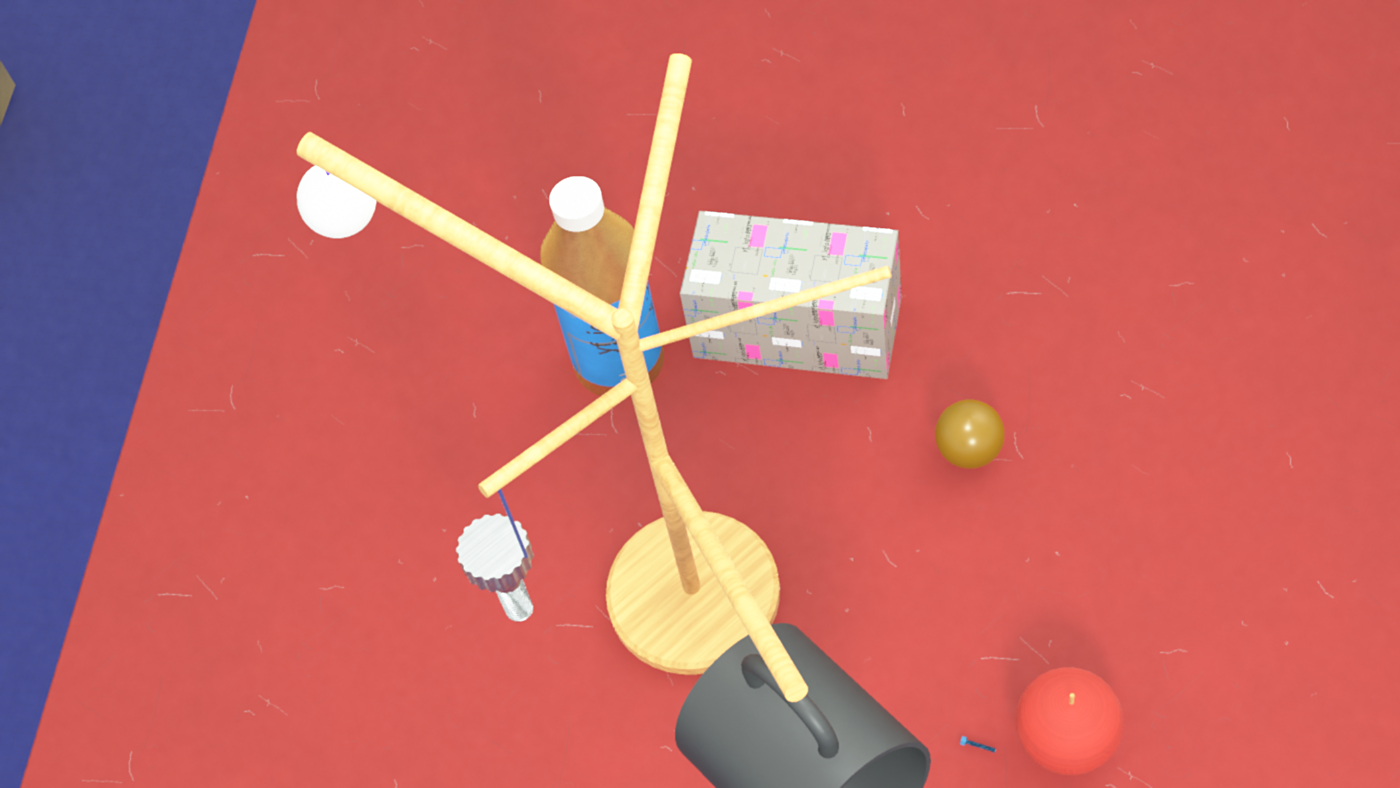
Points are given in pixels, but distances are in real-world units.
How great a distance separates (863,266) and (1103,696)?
1.003ft

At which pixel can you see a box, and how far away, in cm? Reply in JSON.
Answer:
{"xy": [786, 266], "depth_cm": 132.0}

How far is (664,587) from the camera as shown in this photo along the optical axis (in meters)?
1.289

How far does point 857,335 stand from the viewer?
132.2 cm

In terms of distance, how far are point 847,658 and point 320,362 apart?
0.413m

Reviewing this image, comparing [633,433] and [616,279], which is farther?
[633,433]

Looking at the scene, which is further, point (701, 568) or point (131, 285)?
point (131, 285)

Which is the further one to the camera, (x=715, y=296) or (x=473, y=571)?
(x=715, y=296)

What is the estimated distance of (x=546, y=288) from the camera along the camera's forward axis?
103.3 centimetres

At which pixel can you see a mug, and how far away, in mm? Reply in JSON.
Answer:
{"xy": [795, 736], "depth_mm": 1035}

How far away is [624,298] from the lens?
1036 mm

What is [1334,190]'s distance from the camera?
139.8 centimetres

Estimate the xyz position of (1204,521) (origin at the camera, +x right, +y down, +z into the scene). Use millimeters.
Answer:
(306, 77, 1288)

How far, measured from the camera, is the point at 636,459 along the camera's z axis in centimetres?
135.2

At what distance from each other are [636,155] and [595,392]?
0.193 m

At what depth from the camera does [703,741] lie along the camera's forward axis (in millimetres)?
1065

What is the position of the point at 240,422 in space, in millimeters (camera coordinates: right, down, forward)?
(-303, 19, 1398)

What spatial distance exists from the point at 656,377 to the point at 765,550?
15.3cm

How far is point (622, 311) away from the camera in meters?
1.025
